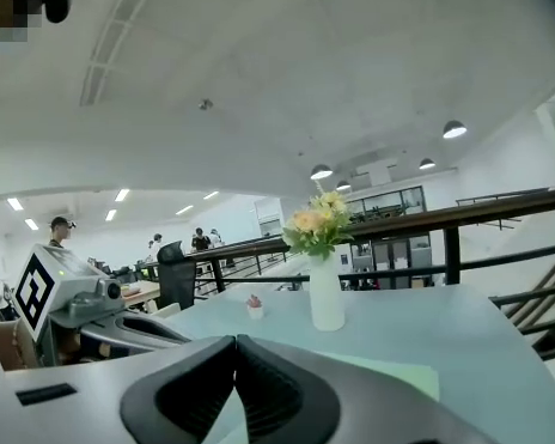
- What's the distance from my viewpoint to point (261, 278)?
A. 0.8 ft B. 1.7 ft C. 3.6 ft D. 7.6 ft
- C
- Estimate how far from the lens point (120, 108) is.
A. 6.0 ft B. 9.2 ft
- A
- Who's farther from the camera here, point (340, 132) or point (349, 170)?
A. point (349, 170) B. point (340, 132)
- A
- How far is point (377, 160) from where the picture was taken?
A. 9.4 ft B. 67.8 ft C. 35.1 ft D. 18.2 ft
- D
